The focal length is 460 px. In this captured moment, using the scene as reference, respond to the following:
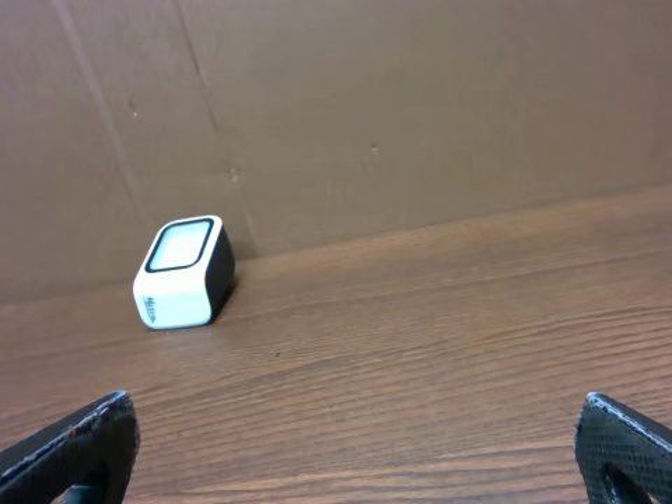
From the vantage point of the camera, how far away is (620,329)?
36.1 cm

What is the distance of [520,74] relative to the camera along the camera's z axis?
537 millimetres

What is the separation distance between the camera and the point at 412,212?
62.2cm

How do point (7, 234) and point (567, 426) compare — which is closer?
point (567, 426)

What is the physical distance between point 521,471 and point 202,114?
0.53 metres

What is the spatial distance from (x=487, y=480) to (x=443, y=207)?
1.319ft

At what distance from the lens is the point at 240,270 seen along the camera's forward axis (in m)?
0.63

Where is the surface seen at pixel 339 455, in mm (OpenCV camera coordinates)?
(3, 142, 316)

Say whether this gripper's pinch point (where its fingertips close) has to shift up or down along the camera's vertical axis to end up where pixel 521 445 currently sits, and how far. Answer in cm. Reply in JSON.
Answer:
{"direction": "down", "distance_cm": 9.1}

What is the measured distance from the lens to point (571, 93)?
1.778 feet

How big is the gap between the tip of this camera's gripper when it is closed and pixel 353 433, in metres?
0.26

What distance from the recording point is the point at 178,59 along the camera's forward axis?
56.1cm

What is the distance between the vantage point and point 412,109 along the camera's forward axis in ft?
1.85

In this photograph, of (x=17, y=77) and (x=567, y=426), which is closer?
(x=567, y=426)

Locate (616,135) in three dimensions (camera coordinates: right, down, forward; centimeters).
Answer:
(35.7, -14.9, 55.9)

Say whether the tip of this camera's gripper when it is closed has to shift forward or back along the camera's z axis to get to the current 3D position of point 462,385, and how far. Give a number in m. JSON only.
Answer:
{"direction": "forward", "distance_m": 0.253}

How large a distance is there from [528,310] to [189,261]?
363mm

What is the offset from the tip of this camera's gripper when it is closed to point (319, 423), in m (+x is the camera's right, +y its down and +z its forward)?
(-0.016, 0.096, 0.252)

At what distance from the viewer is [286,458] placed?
32.5 cm

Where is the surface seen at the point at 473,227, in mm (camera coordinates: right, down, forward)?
(182, -32, 591)

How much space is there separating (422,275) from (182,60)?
39.0 cm

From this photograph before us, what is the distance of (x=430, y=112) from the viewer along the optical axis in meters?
0.56

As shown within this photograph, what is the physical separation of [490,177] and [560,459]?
39.9 cm

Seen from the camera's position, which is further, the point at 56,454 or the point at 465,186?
the point at 465,186

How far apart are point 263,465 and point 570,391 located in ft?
0.74

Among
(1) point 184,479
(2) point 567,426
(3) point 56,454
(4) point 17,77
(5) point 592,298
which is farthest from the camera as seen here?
(4) point 17,77

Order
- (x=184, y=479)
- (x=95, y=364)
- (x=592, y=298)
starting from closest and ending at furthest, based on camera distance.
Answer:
(x=184, y=479), (x=592, y=298), (x=95, y=364)
